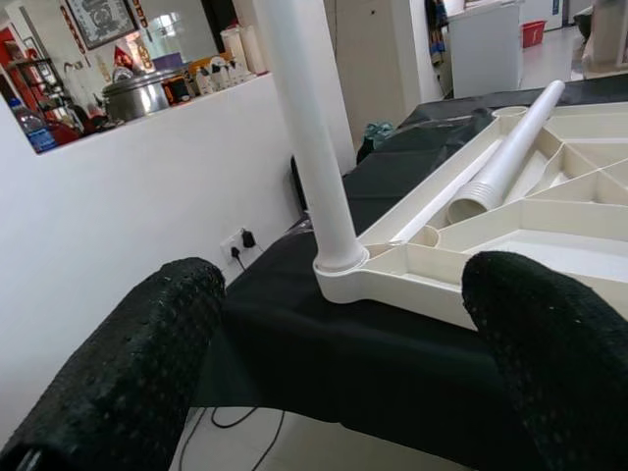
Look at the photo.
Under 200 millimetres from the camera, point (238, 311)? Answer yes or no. no
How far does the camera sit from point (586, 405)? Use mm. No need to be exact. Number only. 61
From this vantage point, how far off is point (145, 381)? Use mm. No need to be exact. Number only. 65
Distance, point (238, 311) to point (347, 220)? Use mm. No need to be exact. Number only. 168
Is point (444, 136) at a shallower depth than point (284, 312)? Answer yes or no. no
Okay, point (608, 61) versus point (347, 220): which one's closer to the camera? point (347, 220)
